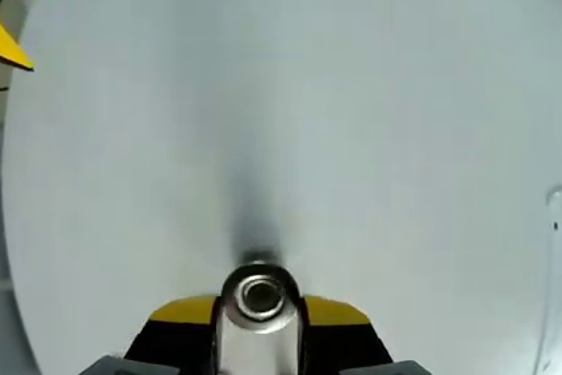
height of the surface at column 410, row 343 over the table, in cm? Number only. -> 0.0
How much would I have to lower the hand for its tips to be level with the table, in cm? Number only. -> 5.8
